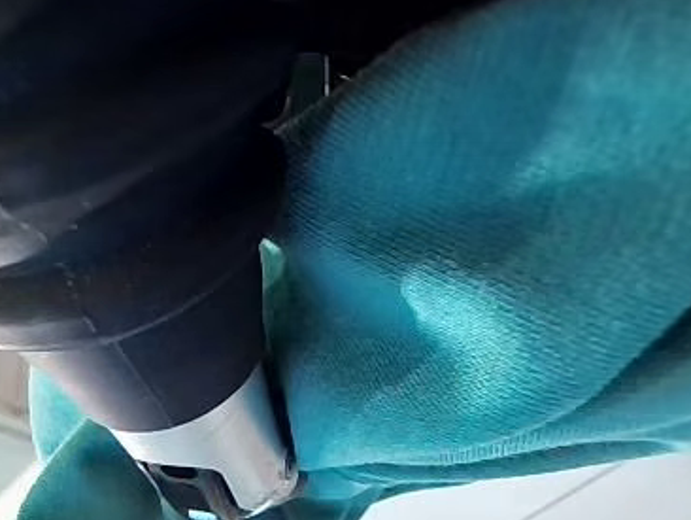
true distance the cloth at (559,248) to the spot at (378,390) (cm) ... 3
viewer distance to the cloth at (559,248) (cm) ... 7
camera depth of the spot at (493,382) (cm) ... 7
